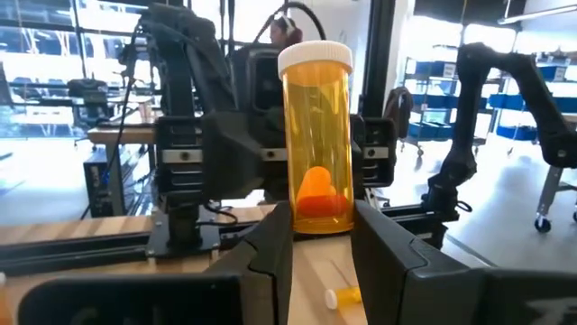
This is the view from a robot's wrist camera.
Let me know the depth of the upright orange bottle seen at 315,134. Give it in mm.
97 millimeters
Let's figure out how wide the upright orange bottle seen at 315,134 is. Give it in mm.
22 millimeters
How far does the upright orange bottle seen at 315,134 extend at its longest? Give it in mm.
63 millimeters
